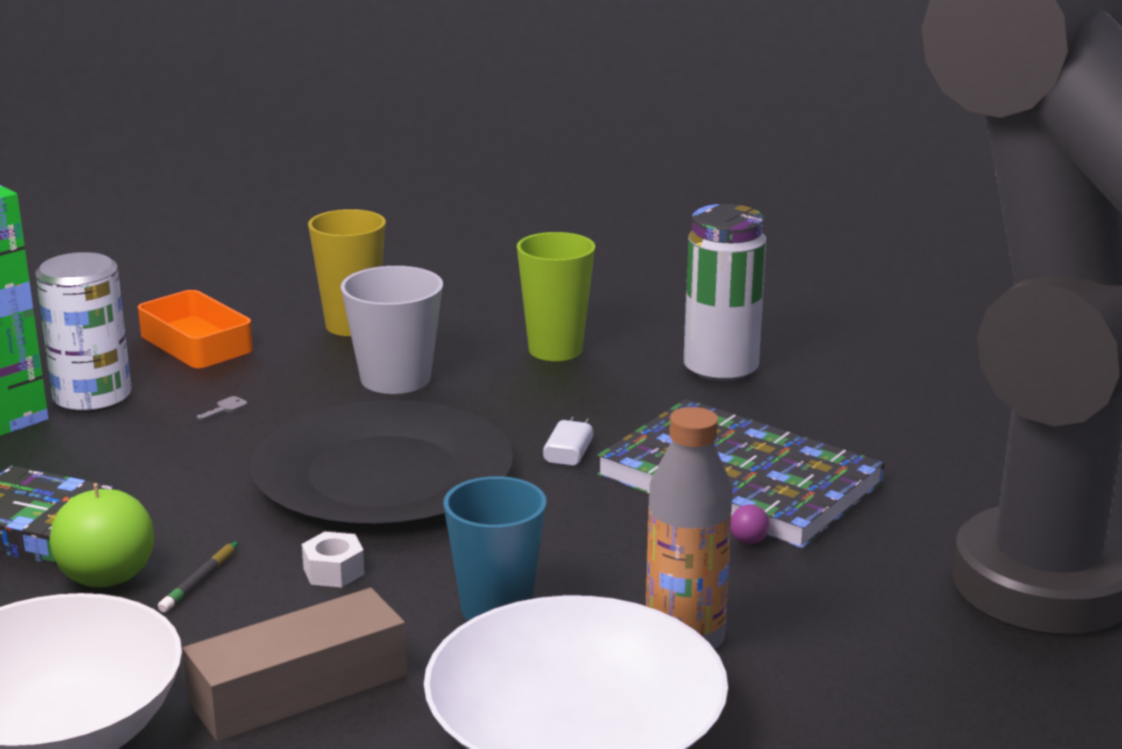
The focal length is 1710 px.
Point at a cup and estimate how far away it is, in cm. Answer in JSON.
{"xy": [394, 327], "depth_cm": 144.2}
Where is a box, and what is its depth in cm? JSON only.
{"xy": [34, 510], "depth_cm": 124.3}
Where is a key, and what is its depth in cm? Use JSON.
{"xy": [225, 406], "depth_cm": 144.8}
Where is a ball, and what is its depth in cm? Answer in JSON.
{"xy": [749, 524], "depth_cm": 123.6}
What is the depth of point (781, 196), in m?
1.948
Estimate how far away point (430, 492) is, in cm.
131.3
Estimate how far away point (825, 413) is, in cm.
144.8
